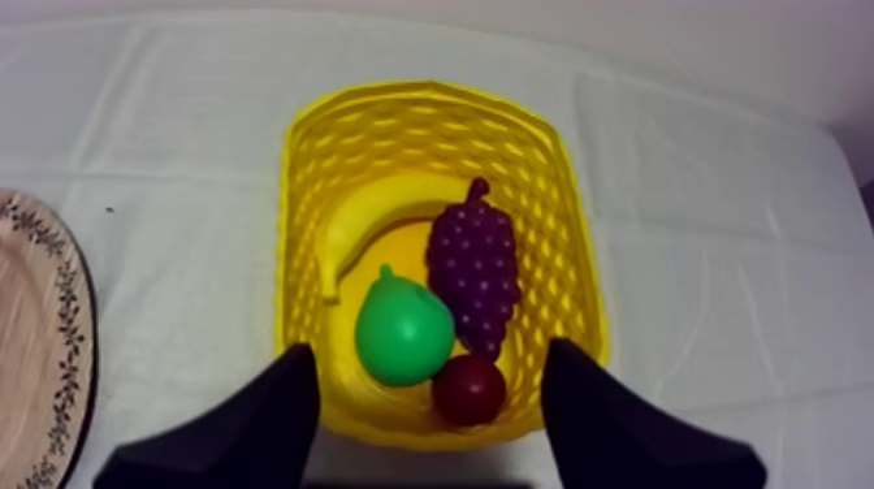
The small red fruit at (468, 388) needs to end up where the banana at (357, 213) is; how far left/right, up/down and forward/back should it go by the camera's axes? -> 7.4 centimeters to the left / 10.9 centimeters up / 3.4 centimeters forward.
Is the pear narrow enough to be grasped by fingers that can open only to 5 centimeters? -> No.
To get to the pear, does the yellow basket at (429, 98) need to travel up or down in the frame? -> Down.
